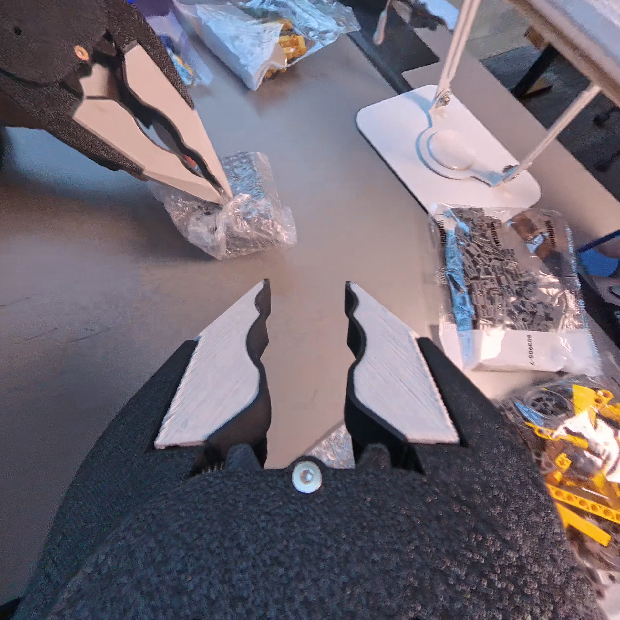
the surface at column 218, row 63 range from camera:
34.2 cm
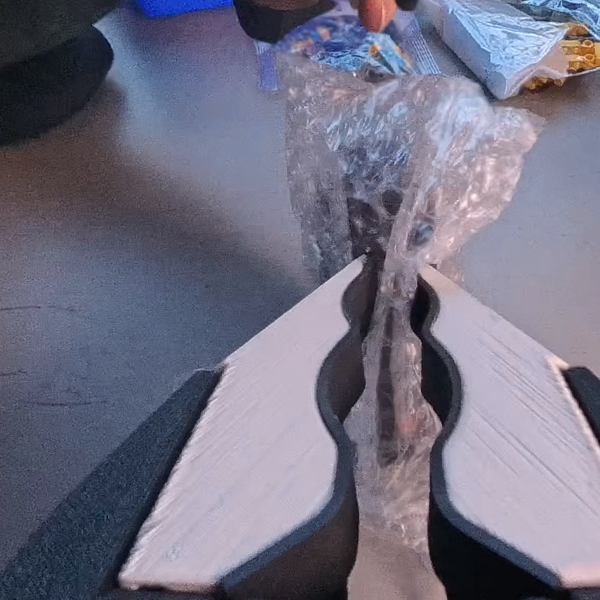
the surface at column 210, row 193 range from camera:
33.7 cm
